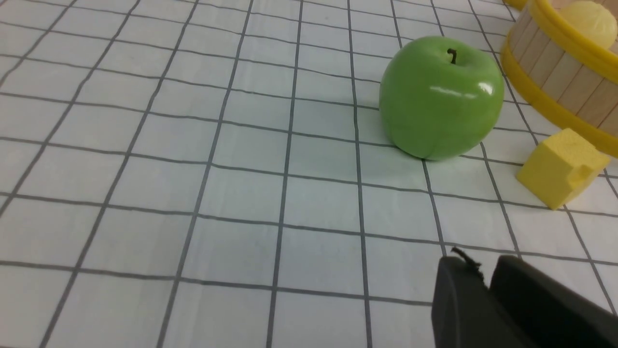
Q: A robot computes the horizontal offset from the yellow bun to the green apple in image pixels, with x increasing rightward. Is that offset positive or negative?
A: negative
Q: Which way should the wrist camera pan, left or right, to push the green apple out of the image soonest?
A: left
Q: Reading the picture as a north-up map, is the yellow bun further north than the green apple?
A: yes
